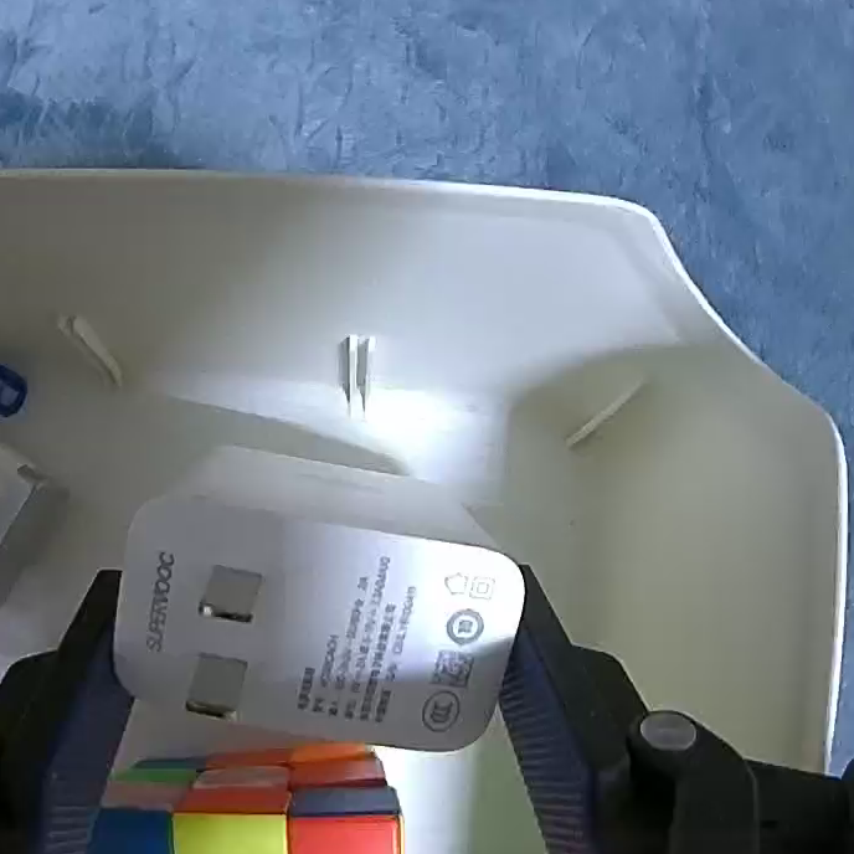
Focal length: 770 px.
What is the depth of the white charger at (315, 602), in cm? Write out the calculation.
Physical span ≈ 5.3 cm
Endpoints: (120, 572), (515, 633)
Apparent span = √((515 − 120)² + (633 − 572)²) = 400 px
Depth = focal length × physical span ÷ apparent span = 770 × 5.3 ÷ 400 = 10.2 cm
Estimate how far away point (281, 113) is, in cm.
19.7
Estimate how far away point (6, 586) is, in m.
0.158
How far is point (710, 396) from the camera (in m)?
0.114
